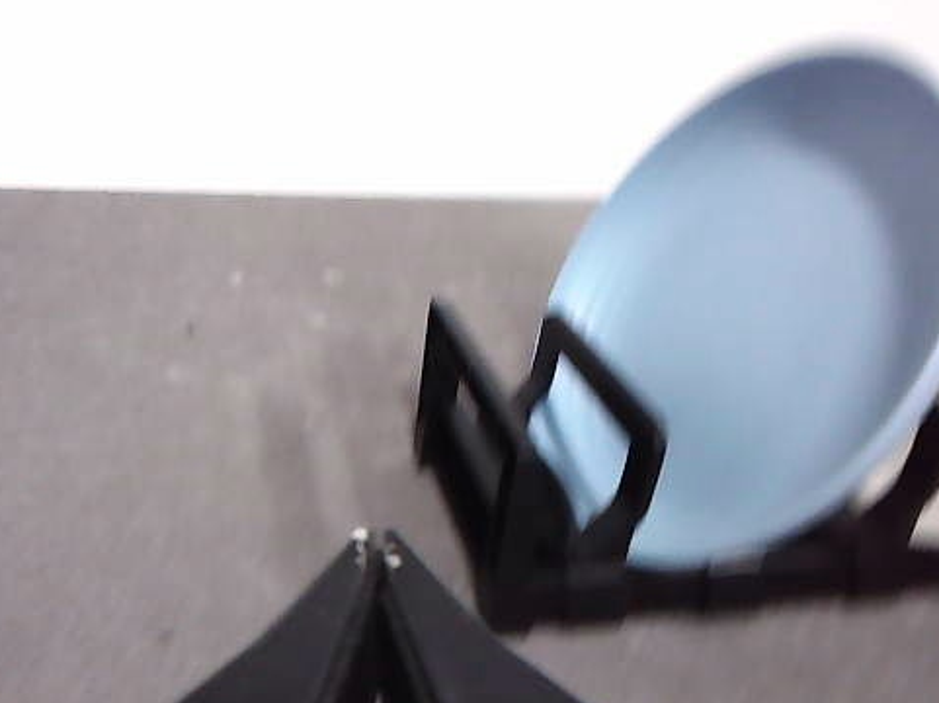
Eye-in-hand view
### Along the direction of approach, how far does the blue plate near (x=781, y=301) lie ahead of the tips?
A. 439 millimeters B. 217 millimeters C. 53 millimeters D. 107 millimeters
B

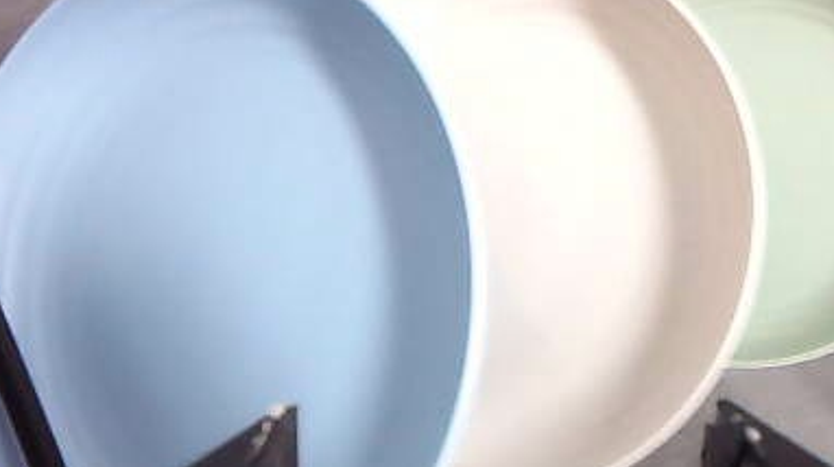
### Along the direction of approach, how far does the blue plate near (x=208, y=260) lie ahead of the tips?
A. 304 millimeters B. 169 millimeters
B

